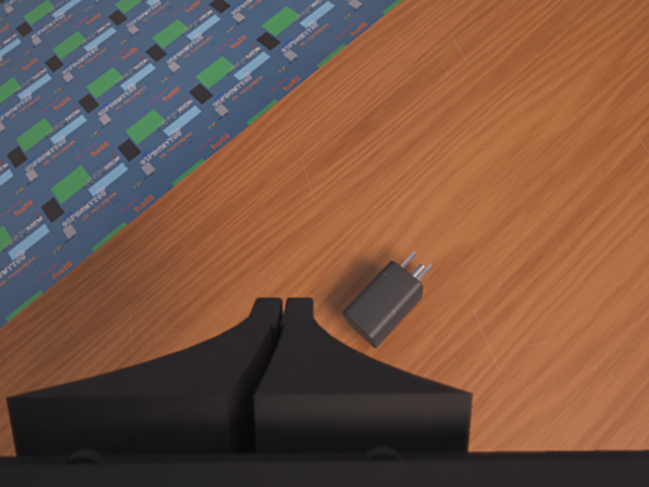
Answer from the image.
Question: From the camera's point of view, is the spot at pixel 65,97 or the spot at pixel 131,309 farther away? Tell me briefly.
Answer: The spot at pixel 65,97 lies farther out.

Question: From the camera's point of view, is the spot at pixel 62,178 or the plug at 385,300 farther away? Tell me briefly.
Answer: The spot at pixel 62,178 lies farther out.

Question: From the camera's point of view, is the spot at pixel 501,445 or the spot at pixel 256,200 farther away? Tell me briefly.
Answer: The spot at pixel 256,200 lies farther out.

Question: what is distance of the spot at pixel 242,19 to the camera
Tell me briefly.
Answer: Roughly 135.6 centimetres from the viewpoint.

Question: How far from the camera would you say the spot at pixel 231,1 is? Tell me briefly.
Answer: I'd estimate 140.0 centimetres.

